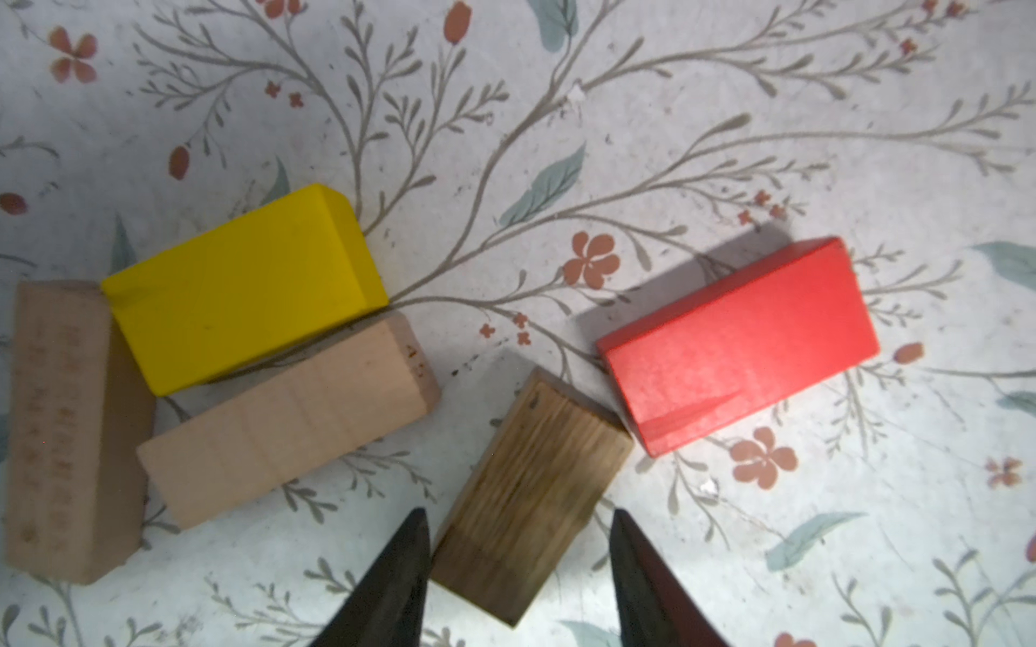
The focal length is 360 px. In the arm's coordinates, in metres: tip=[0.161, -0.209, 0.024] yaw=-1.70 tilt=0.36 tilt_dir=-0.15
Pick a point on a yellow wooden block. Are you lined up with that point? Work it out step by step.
Yellow wooden block: pixel (275, 277)
Where the gripper would land: (517, 528)
Error right in the picture ~ -0.057 m
Error up in the picture ~ 0.061 m
Picture right, in the arm's axes = (cos(yaw), sin(yaw)) = (cos(-1.70), sin(-1.70)) = (-0.129, -0.992)
Picture up, in the arm's axes = (-sin(yaw), cos(yaw)) = (0.992, -0.129)
Move = error right * picture right + error up * picture up = -0.057 * (-0.129, -0.992) + 0.061 * (0.992, -0.129) = (0.068, 0.049) m
New position = tip + move = (0.161, -0.209) + (0.068, 0.049) = (0.229, -0.160) m
Distance to move = sqrt(0.068**2 + 0.049**2) = 0.084 m
Lined up (within 0.02 m)? 0.084 >= 0.02, so no
